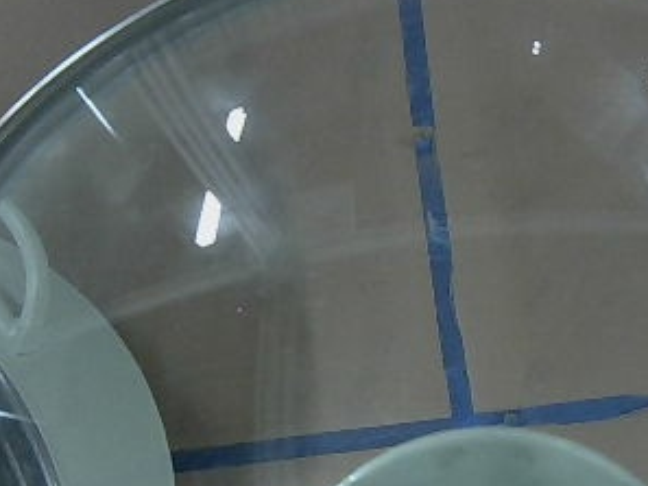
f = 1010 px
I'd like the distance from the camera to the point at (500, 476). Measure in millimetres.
148 millimetres
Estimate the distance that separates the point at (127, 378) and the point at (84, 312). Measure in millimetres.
32 millimetres
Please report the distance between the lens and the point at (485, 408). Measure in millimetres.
442 millimetres
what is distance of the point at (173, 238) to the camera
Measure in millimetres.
451 millimetres
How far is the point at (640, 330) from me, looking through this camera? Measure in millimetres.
434 millimetres
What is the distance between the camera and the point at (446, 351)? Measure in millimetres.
444 millimetres
